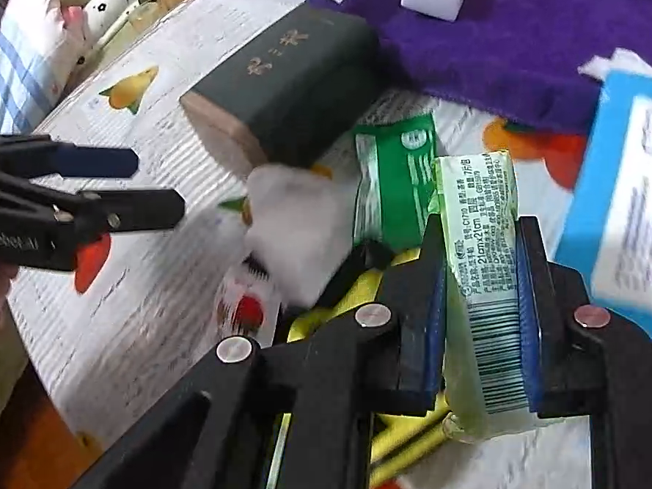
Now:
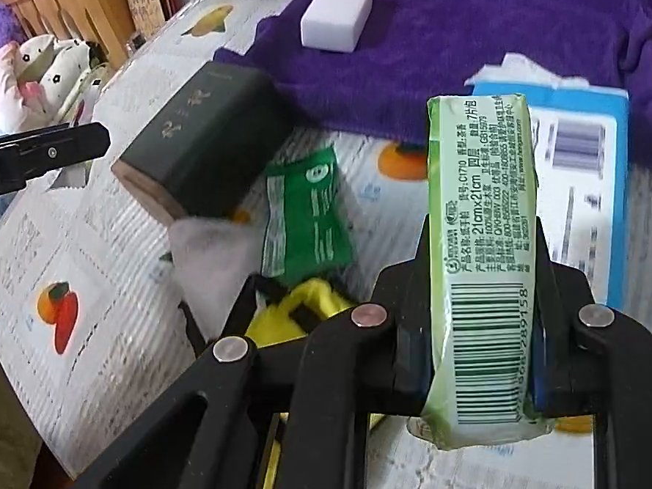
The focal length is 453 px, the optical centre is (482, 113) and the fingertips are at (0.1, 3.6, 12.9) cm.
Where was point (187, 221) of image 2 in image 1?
[269, 168]
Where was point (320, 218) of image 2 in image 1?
[420, 186]
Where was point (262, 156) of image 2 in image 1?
[350, 112]
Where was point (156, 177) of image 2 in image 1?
[239, 116]
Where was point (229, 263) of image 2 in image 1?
[315, 220]
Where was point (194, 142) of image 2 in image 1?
[290, 84]
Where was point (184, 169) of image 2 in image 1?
[275, 112]
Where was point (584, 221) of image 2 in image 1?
out of view
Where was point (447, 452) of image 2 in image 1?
[543, 447]
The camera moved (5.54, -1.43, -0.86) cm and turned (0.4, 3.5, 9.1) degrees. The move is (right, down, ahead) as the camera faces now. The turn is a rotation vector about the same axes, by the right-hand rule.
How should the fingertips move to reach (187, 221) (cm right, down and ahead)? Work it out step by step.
In image 1: (269, 168)
Lens distortion: too large to triangulate
Estimated depth ≈ 21.9 cm
Right of the camera ≈ -17.4 cm
Down from the camera ≈ 6.3 cm
From the fingertips = (right, down, depth) − fingertips = (-17.4, 6.3, 21.9) − (0.1, 3.6, 12.9) = (-17.5, 2.7, 9.0) cm
If I closed now, would that point be between the fingertips? no
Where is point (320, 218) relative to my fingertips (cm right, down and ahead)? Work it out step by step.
In image 1: (420, 186)
Lens distortion: too large to triangulate
Estimated depth ≈ 25.9 cm
Right of the camera ≈ -9.9 cm
Down from the camera ≈ 6.4 cm
From the fingertips = (right, down, depth) − fingertips = (-9.9, 6.4, 25.9) − (0.1, 3.6, 12.9) = (-10.0, 2.8, 13.0) cm
If I closed now, would that point be between the fingertips? no
